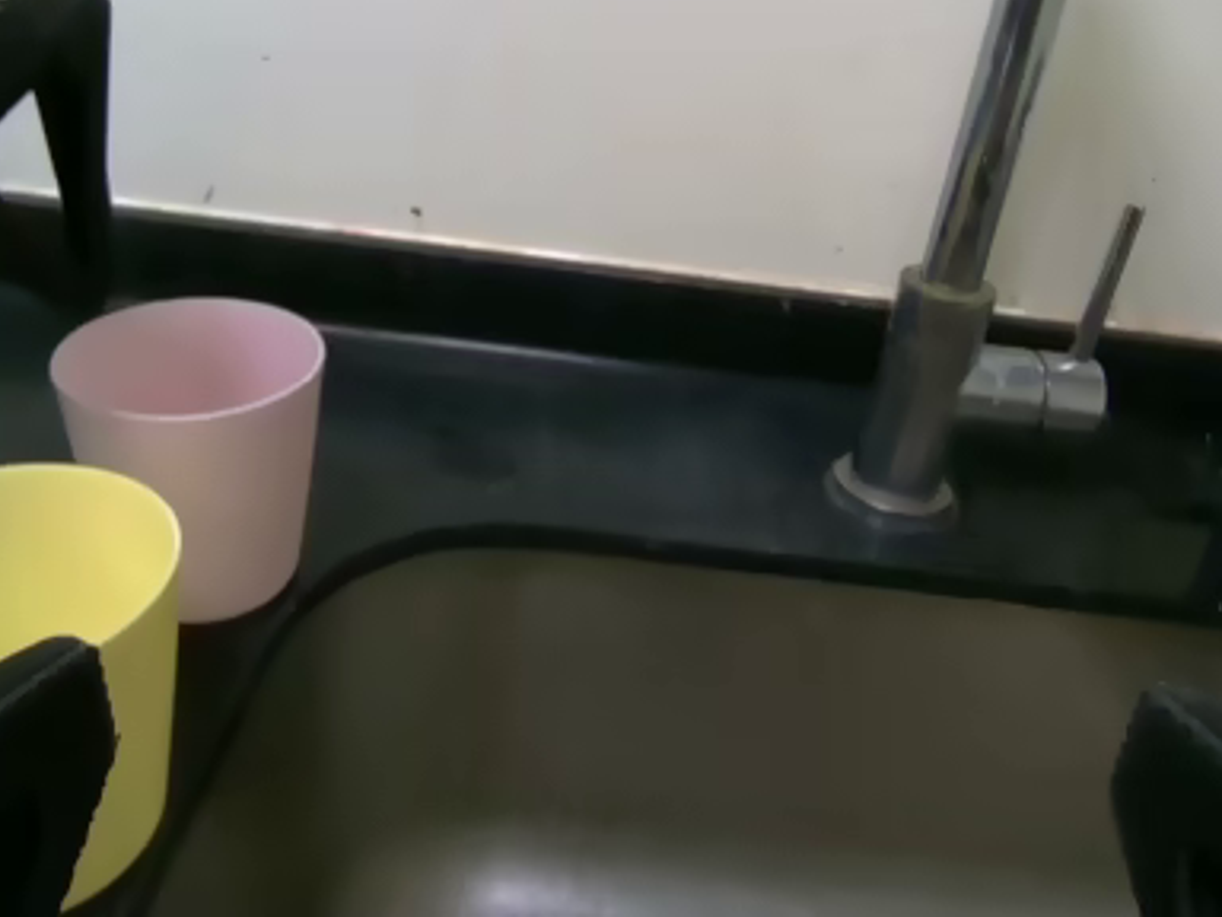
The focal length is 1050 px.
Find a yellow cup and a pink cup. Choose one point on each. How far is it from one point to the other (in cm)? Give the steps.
Yellow cup: at (4, 555), depth: about 25.6 cm
Pink cup: at (189, 374), depth: about 34.6 cm
Difference across the image: about 4.4 cm
Depth difference = 34.6 - 25.6 = 9.0 cm
Straight-line distance = sqrt(difference across the image^2 + depth difference^2) = sqrt(4.4^2 + 9.0^2) = 10.0 cm
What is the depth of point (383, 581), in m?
0.370
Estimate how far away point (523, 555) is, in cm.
39.2
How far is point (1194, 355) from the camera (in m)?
0.506
